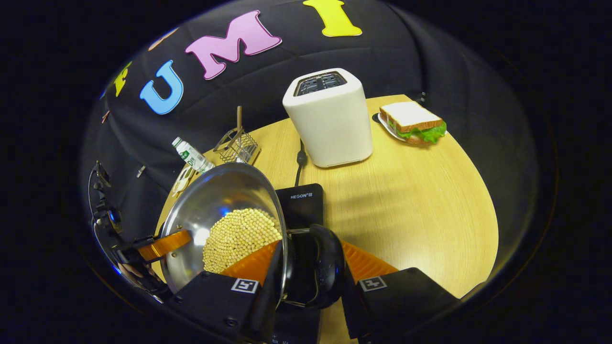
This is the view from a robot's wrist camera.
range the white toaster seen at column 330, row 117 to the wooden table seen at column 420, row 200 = 19.9 centimetres
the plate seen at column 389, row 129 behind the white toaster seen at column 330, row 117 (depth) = 8.5 centimetres
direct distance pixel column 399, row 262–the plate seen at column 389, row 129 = 29.0 centimetres
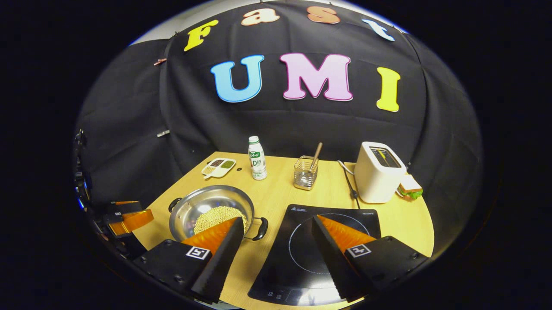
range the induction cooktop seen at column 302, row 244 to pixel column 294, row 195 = 24.6 centimetres
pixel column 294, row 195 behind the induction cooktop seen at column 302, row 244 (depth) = 23.5 centimetres
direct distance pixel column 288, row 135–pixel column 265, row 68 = 47.9 centimetres
